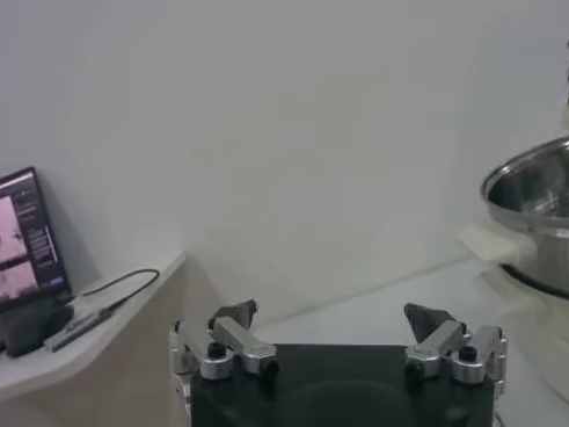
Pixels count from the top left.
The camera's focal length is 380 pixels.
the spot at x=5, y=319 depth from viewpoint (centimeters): 75
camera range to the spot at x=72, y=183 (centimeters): 77
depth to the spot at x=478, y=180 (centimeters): 66
